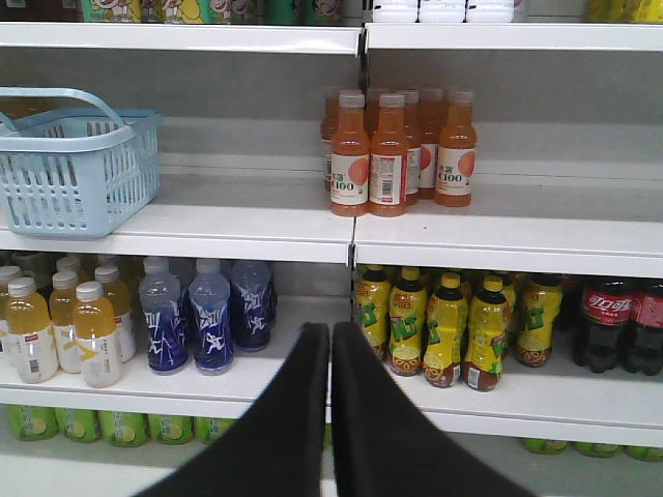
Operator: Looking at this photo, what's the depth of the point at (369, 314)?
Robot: 93 cm
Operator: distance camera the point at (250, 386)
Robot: 91 cm
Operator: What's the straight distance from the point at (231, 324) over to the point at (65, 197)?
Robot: 39 cm
